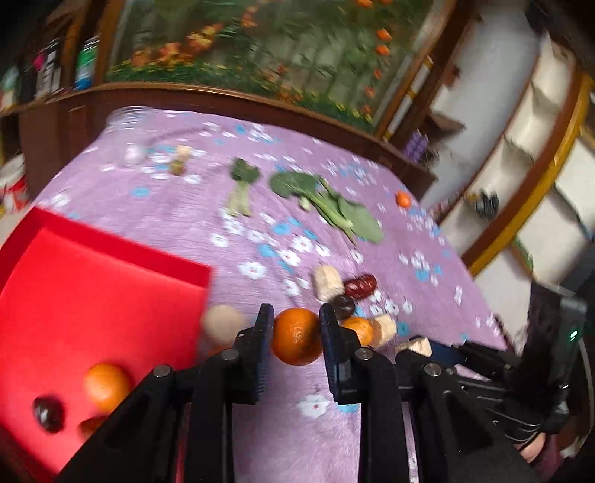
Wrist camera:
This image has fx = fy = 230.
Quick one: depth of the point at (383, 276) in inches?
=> Maybe 12.4 inches.
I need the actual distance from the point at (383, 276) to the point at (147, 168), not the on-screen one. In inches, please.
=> Close to 15.5 inches.
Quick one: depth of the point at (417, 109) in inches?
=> It's roughly 49.1 inches from the lens.
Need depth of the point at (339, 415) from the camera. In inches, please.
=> The depth is 6.3 inches.
